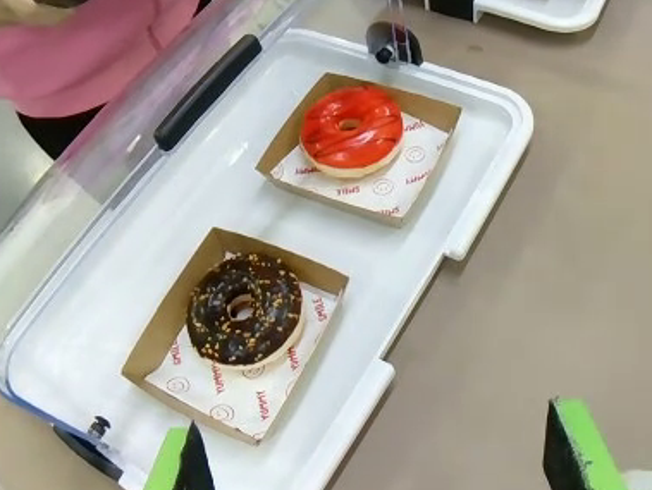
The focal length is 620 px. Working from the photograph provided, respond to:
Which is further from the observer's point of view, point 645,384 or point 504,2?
point 504,2

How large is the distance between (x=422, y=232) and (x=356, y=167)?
0.261 feet

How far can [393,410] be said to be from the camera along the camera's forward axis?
1.439ft

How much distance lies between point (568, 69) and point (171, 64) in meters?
0.397

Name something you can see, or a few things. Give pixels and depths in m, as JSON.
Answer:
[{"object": "table", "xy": [620, 246], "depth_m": 0.471}]

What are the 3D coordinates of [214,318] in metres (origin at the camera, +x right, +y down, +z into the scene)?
(-0.085, 0.056, 0.463)

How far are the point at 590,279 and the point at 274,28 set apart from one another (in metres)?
0.306

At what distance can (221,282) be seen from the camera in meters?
0.477

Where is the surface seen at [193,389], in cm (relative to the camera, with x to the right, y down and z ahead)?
(-10.3, 11.1, 46.4)

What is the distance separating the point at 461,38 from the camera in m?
0.623

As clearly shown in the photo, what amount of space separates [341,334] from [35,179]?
1.802m

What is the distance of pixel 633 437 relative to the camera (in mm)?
394

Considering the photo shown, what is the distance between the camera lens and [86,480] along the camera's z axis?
1.478 feet

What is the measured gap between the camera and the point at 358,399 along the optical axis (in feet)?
1.391

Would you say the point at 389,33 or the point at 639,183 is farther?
the point at 389,33

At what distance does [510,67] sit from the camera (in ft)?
1.939

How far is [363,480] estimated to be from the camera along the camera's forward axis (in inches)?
16.36

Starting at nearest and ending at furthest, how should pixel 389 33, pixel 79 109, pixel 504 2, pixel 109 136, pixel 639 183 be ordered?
pixel 109 136 < pixel 639 183 < pixel 389 33 < pixel 504 2 < pixel 79 109
